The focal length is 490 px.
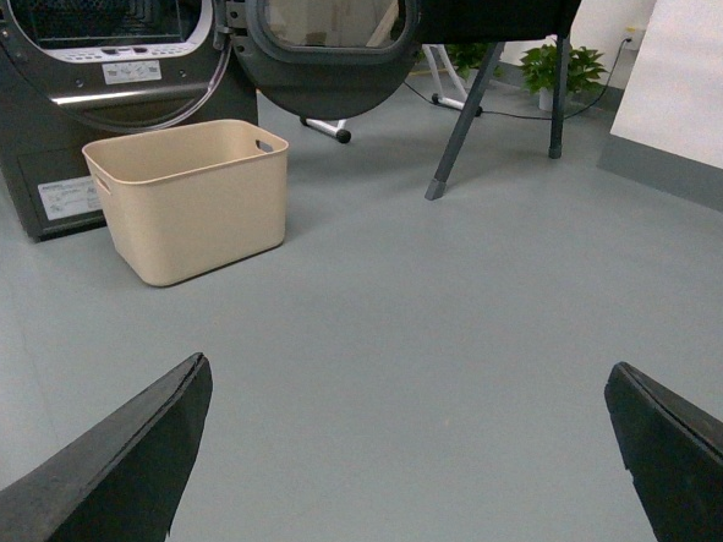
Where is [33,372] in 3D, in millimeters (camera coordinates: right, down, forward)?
(-547, 170, 802)

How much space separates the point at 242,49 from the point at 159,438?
1.27m

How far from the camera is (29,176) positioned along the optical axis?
3.469ft

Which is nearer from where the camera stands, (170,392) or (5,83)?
(170,392)

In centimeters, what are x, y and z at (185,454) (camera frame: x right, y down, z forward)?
(-3.3, 3.4, 8.9)

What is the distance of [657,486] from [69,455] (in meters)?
0.10

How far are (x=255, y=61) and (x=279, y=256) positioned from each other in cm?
48.4

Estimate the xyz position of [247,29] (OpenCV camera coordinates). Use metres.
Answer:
(-0.270, -0.571, 1.165)

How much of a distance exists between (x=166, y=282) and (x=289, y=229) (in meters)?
0.35

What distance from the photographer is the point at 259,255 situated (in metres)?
1.14

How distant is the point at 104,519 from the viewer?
0.216ft

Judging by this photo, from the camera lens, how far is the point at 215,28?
1.16 metres

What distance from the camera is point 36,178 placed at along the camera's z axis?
1.07 metres

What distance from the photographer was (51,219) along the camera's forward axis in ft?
3.67

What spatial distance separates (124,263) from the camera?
108.0 cm

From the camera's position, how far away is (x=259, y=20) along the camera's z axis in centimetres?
115.5

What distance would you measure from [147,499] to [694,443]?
0.286 ft

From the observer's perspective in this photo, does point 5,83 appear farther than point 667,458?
Yes

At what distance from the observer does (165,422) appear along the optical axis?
0.262 feet
